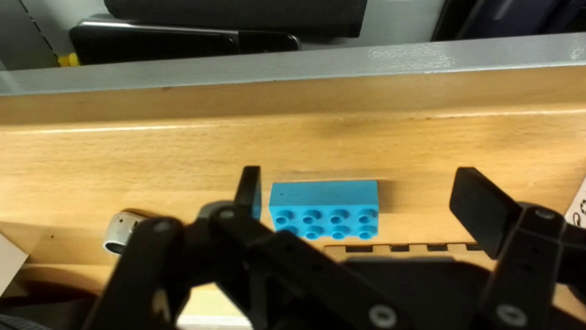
A string stretched from the spot at pixel (73, 228) to the spot at pixel (551, 270) would measure 0.32 meters.
Comparing the spot at pixel (284, 126) with the spot at pixel (463, 24), the object at greater depth is the spot at pixel (463, 24).
The distance between the lens and the spot at pixel (13, 308) is 0.33 meters.
From where the picture was taken, the spot at pixel (108, 32) is about 0.30 meters away.
The spot at pixel (551, 270) is at a depth of 0.08 meters.
distance from the spot at pixel (284, 126) to the spot at pixel (13, 308) is roughly 0.33 meters
Between the spot at pixel (463, 24) and the spot at pixel (388, 130), the distance is 0.14 meters.
The distance from the camera to the spot at pixel (73, 228) comes out to 0.29 meters.
